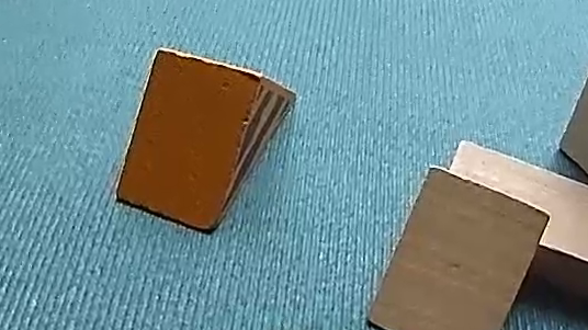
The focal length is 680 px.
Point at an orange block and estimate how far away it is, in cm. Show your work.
Pixel: (208, 115)
Edges: (180, 223), (228, 64)
Size in the image = √((228 - 180)² + (223 - 64)²) = 166 px
Real size ≈ 4.2 cm
Distance = focal length × real size / size in the image = 680 × 4.2 / 166 = 17.2 cm
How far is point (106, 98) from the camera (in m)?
0.193
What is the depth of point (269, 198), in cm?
17.6
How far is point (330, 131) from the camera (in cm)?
19.8
